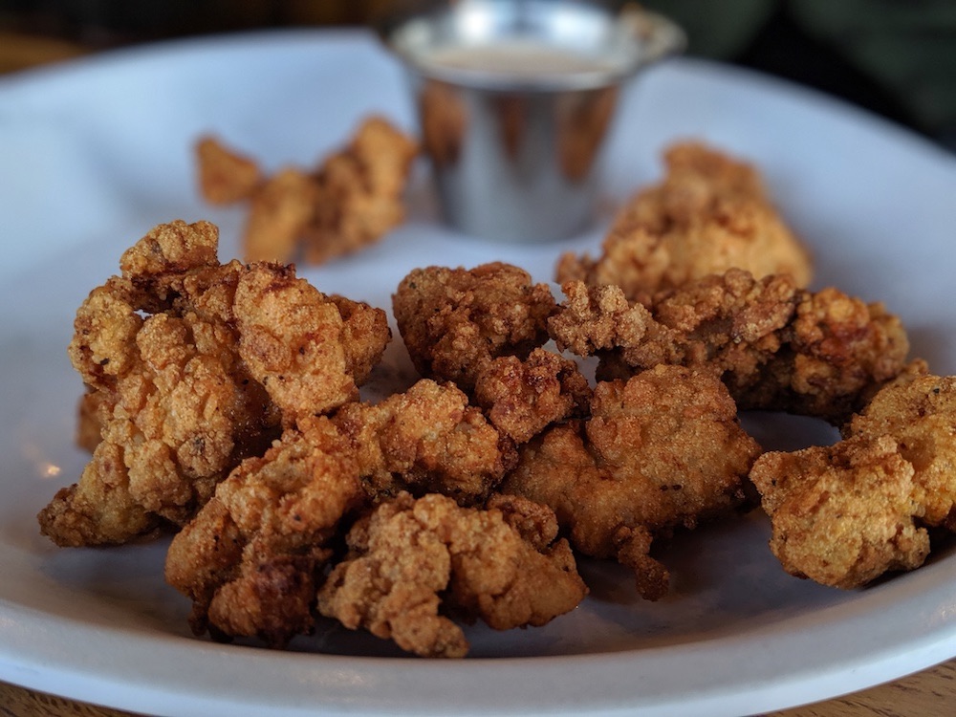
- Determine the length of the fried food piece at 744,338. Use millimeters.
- 64 millimeters
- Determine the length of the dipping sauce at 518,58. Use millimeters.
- 50 millimeters
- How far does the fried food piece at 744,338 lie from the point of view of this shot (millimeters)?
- 260 millimeters
